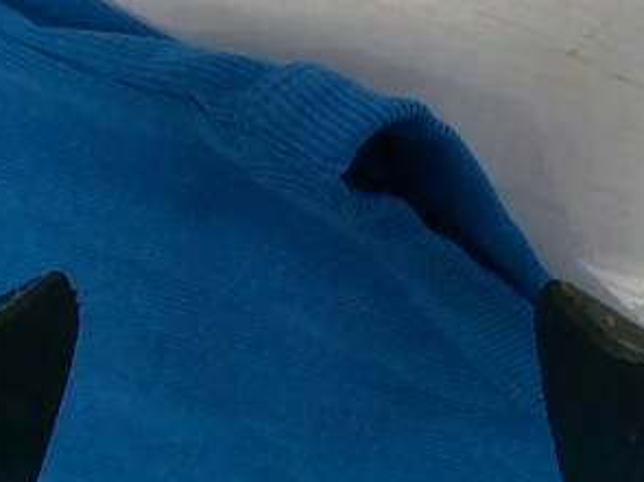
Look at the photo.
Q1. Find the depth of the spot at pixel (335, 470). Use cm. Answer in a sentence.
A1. In this image, the depth of the spot at pixel (335, 470) is roughly 20.7 centimetres.

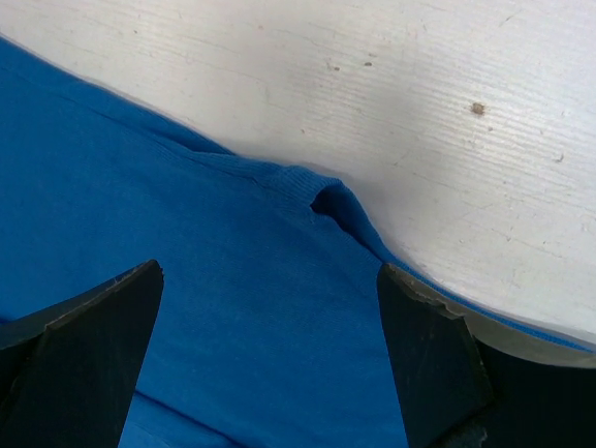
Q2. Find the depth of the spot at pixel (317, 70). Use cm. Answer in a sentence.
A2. In this image, the depth of the spot at pixel (317, 70) is roughly 20.3 centimetres.

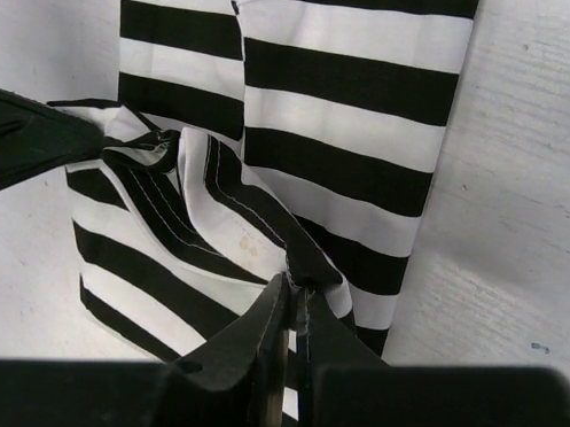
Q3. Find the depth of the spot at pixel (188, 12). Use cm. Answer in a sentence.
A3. In this image, the depth of the spot at pixel (188, 12) is roughly 24.3 centimetres.

